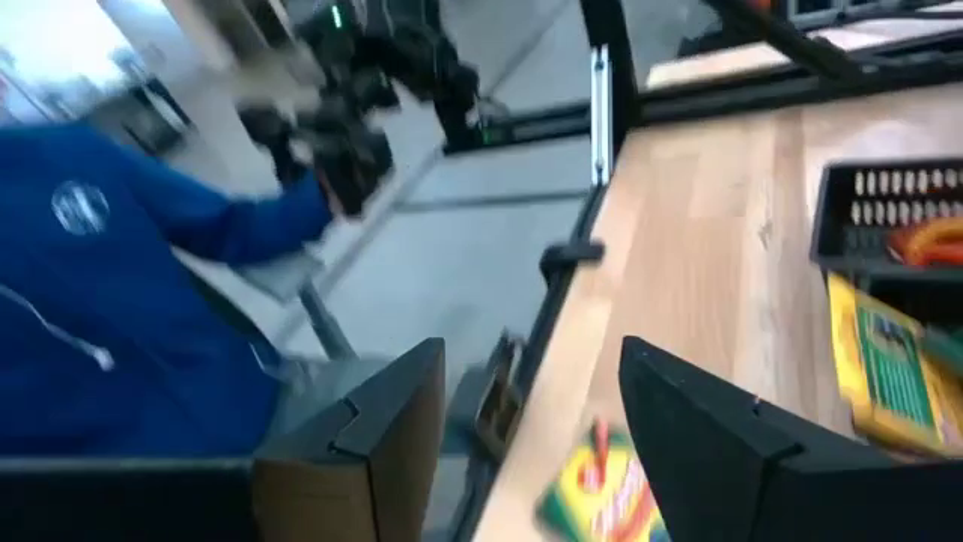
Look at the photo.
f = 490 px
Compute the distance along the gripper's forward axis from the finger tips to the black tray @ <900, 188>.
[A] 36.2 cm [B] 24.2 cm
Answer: B
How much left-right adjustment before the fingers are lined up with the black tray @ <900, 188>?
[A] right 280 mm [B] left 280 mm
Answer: A
